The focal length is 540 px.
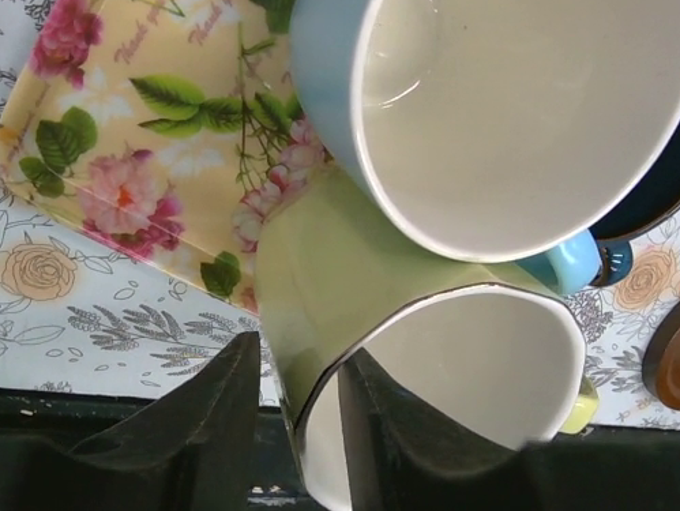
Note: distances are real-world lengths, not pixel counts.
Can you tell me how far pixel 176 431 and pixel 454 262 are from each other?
0.261ft

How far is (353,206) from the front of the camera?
16.0 cm

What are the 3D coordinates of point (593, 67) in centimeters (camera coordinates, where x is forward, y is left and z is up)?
(14.1, -6.4, 4.7)

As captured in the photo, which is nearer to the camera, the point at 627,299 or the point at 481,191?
the point at 481,191

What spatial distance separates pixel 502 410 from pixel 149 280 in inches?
5.87

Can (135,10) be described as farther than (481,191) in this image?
Yes

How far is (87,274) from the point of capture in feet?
0.703

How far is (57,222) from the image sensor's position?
202 mm

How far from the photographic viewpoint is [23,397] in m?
0.230

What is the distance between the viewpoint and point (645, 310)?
0.331 m

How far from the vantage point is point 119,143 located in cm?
19.3

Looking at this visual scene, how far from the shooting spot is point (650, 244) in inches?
12.07

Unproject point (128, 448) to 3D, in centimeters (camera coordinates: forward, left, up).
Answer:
(6.7, 2.8, -2.5)

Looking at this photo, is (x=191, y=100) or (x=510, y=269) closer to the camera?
(x=510, y=269)

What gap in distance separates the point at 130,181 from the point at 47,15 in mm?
61

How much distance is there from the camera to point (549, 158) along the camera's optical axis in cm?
14.8

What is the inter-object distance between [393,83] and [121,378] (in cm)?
17.6

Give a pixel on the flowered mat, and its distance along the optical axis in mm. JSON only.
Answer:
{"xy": [123, 127], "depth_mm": 191}
